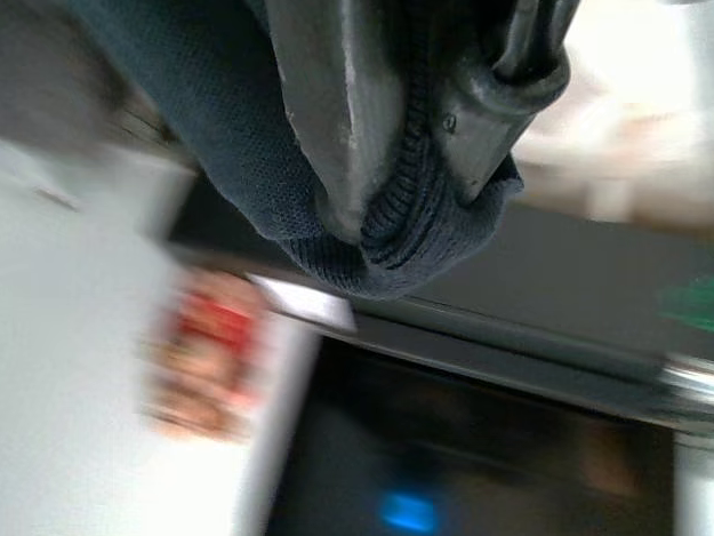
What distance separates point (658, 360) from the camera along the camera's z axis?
85.1 centimetres

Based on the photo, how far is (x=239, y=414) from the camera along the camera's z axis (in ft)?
3.151

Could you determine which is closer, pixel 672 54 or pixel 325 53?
pixel 325 53

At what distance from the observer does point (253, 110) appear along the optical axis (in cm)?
7.6

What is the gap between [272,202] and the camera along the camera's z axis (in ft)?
0.271

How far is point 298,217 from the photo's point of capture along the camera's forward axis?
8.4 centimetres

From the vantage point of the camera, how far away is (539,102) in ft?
0.191

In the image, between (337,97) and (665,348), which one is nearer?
(337,97)

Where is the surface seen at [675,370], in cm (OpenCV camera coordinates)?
(61.0, 19.7, 84.9)

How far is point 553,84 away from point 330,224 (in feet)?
0.133

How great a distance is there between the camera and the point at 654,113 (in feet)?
2.838

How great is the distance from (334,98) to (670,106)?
1036 mm

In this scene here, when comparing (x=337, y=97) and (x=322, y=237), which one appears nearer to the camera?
(x=337, y=97)

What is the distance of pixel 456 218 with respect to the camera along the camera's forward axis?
0.064 metres

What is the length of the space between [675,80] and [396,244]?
3.323 feet

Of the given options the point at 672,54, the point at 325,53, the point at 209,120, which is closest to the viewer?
the point at 325,53

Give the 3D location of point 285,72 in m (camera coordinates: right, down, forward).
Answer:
(-0.010, -0.026, 0.060)

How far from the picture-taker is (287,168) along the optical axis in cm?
7.9

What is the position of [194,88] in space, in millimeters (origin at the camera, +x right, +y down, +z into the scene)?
(-28, -31, 78)

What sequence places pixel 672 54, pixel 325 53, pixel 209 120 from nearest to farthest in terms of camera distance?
pixel 325 53
pixel 209 120
pixel 672 54

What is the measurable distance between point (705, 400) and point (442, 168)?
3.526ft

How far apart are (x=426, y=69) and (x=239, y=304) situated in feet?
3.215
